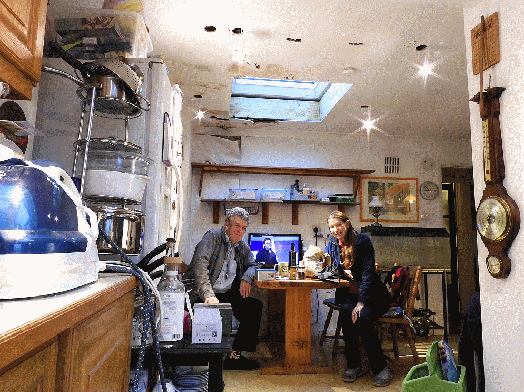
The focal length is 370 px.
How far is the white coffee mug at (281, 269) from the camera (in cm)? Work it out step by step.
Endpoints: (281, 262), (281, 276)
True span ≈ 13.7 cm
Apparent span = 276 - 262 = 14 px
Distance from the camera = focal length · true span / apparent span = 370 · 13.7 / 14 = 362.1 cm
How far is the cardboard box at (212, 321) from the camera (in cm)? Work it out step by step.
Endpoints: (192, 323), (231, 323)
True span ≈ 15.2 cm
Apparent span = 231 - 192 = 39 px
Distance from the camera = focal length · true span / apparent span = 370 · 15.2 / 39 = 144.2 cm
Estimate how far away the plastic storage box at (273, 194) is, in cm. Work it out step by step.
Endpoints: (260, 194), (286, 194)
True span ≈ 32.8 cm
Apparent span = 286 - 260 = 26 px
Distance from the camera = focal length · true span / apparent span = 370 · 32.8 / 26 = 466.8 cm
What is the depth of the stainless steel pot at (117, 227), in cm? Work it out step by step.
Endpoints: (96, 215), (145, 215)
True span ≈ 18.9 cm
Apparent span = 145 - 96 = 49 px
Distance from the camera = focal length · true span / apparent span = 370 · 18.9 / 49 = 142.7 cm
